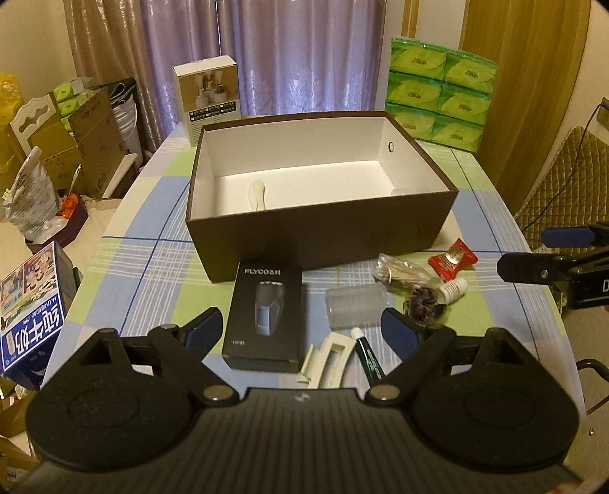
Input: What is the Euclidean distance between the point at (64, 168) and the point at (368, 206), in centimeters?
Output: It's about 120.2 centimeters.
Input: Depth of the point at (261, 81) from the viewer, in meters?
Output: Roughly 1.368 meters.
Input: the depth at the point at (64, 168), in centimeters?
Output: The depth is 83.1 centimeters.
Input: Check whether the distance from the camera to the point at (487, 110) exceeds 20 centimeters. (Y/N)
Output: Y
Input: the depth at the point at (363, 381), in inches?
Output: Around 11.3 inches.
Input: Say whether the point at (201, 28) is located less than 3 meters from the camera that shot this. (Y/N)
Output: Y
